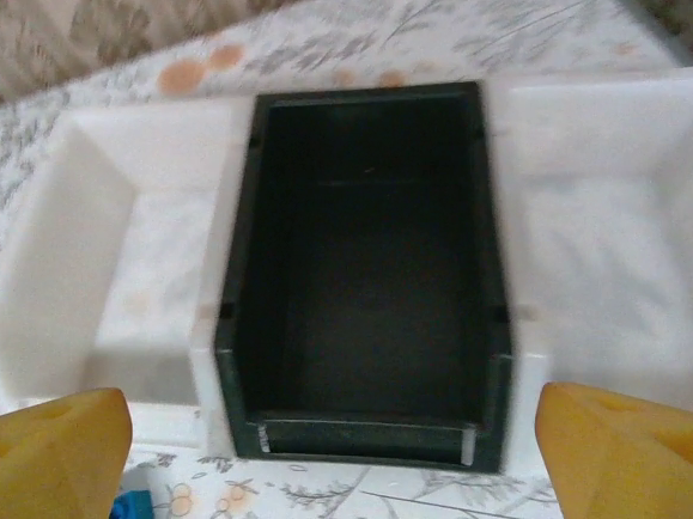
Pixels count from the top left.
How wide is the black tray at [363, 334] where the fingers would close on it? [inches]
4.6 in
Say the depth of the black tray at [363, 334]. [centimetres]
26.3 cm
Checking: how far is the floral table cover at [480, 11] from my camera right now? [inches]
14.6 in
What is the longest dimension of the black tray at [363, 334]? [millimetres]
180 mm
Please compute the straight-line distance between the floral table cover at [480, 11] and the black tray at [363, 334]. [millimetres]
278 mm
